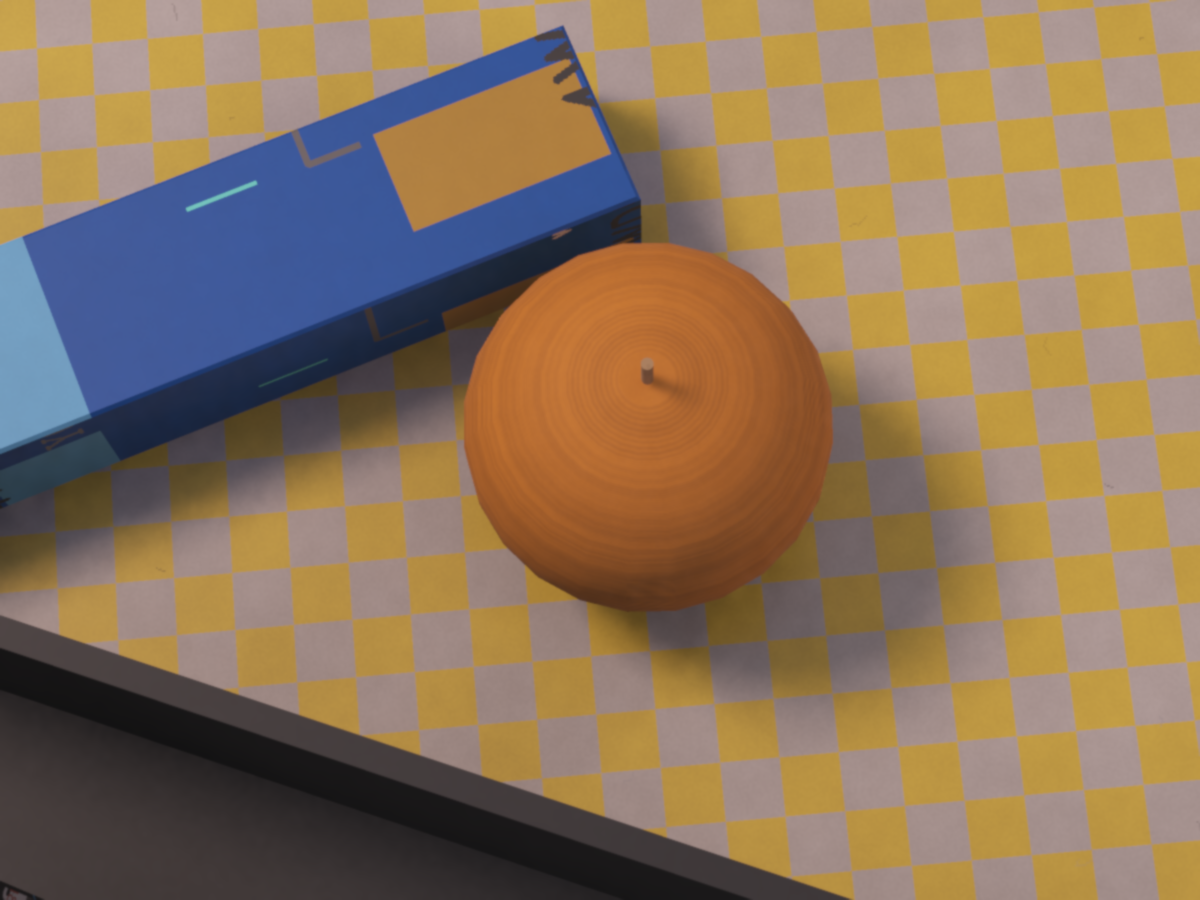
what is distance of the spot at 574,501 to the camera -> roughly 59 cm
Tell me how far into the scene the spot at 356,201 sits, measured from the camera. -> roughly 64 cm
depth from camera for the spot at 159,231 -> roughly 64 cm
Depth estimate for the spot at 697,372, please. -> roughly 59 cm
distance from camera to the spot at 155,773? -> roughly 64 cm
